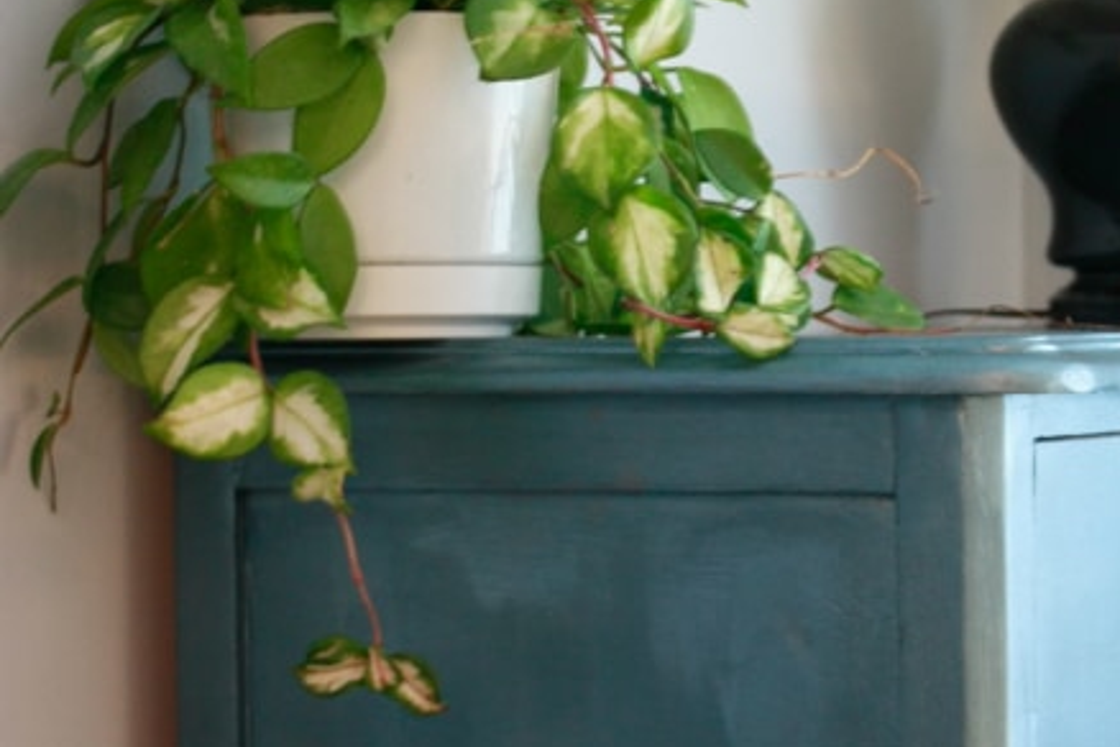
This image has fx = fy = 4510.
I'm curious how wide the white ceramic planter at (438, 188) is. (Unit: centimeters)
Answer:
15
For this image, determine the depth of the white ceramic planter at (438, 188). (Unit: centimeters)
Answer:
214
